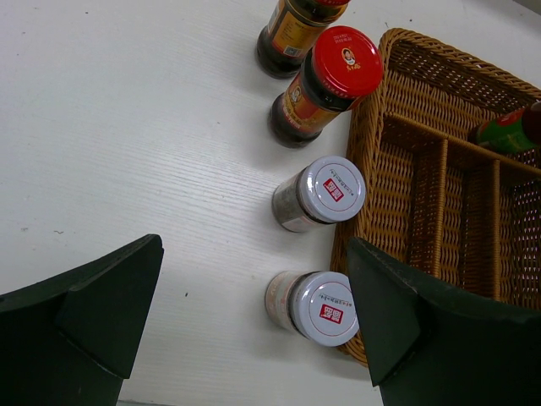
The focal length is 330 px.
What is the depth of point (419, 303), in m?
0.078
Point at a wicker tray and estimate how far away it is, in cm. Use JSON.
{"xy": [451, 207], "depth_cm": 44.7}
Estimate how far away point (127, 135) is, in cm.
34.4
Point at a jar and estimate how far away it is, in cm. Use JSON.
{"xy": [325, 194], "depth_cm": 29.4}
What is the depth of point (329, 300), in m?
0.277
